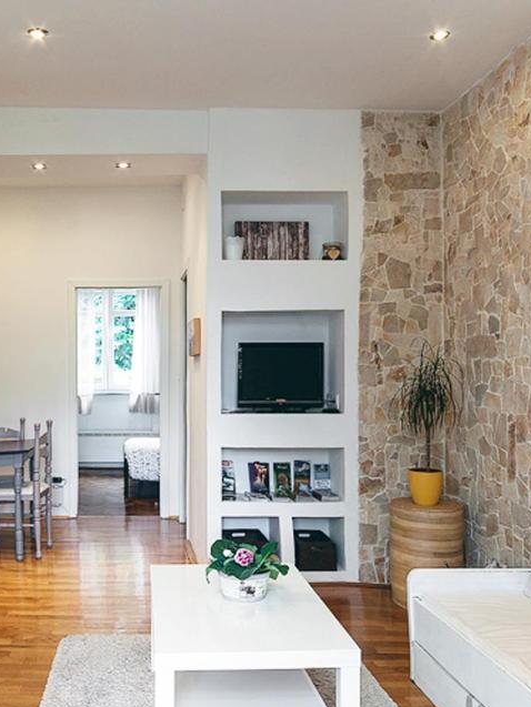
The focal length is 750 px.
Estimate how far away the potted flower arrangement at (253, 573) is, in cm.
272.5
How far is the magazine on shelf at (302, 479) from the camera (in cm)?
506.6
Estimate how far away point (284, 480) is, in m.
5.086
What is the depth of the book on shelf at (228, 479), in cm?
505.5
